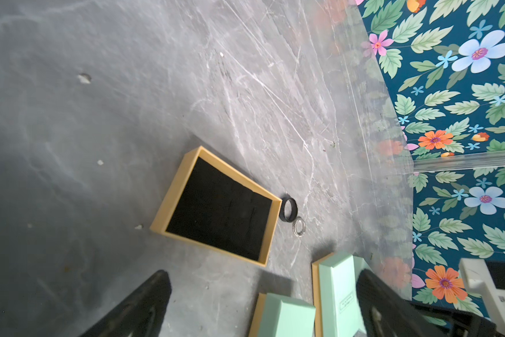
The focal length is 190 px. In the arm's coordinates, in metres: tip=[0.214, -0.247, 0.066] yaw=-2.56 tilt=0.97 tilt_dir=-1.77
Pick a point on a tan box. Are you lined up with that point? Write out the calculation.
Tan box: pixel (173, 198)
Where the gripper would land if lowered vertically: (208, 257)
Error right in the image ~ -0.033 m
Error up in the image ~ 0.037 m
Image right, in the arm's axes = (cos(yaw), sin(yaw)) = (cos(-2.56), sin(-2.56)) = (-0.836, -0.549)
Image up, in the arm's axes = (-sin(yaw), cos(yaw)) = (0.549, -0.836)
Move = error right * image right + error up * image up = -0.033 * (-0.836, -0.549) + 0.037 * (0.549, -0.836) = (0.048, -0.013) m
Goal = tip + move = (0.214, -0.247) + (0.048, -0.013) = (0.262, -0.260) m
Length of the move = sqrt(0.048**2 + (-0.013)**2) = 0.050 m
Lined up (within 0.02 m)? 0.050 >= 0.02, so no
